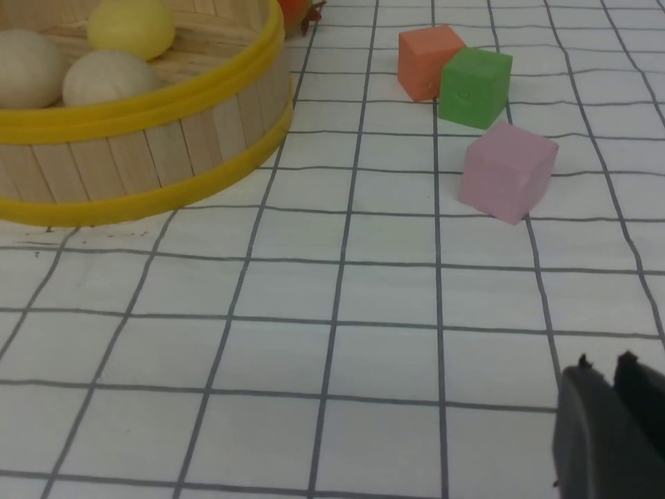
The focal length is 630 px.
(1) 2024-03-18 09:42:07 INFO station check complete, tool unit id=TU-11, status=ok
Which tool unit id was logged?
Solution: TU-11
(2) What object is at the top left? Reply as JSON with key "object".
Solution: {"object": "basket"}
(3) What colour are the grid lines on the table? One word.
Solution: Black
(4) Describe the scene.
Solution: A white surface with a dark grid holds a round wooden container with yellow rims and some rounded items inside. Three small coloured blocks sit toward the upper right, and part of a dark gripper shows at the lower right.
(5) How far is the basket at pixel <107, 163> from me, looking through this camera? Report lengths in cm.
Solution: It's about 32 centimeters away.
